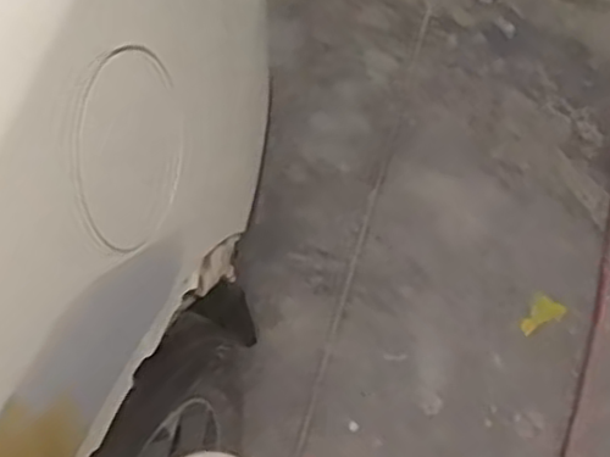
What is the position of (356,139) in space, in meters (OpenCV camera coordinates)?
(0.125, -0.214, 1.971)

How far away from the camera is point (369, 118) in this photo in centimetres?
201.1

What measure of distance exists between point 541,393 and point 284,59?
41.33 inches

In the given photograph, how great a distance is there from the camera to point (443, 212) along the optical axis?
6.192 ft

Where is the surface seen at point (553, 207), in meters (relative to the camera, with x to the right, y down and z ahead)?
(0.562, -0.047, 1.843)

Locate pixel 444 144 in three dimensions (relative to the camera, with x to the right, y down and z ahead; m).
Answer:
(0.337, -0.203, 1.974)

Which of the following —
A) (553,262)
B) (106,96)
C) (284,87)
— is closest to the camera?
(106,96)

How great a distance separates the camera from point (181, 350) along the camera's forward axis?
1.07m

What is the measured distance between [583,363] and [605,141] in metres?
0.60

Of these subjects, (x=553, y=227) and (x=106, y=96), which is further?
(x=553, y=227)

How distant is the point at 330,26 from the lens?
2.21m

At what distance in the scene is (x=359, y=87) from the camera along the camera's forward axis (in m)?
2.09

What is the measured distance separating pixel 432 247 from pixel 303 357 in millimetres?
392

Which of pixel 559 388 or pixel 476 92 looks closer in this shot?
pixel 559 388

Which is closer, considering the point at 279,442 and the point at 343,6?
the point at 279,442

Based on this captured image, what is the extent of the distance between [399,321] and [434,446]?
0.28 m

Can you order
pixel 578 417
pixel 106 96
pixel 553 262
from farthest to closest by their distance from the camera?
pixel 553 262, pixel 578 417, pixel 106 96

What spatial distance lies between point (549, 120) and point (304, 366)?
2.935 ft

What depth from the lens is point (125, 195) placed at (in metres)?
0.72

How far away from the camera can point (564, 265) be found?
178.1 centimetres

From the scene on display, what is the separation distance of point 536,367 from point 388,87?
816 mm

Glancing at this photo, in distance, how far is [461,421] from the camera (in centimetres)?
161.0

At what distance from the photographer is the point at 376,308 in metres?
1.77
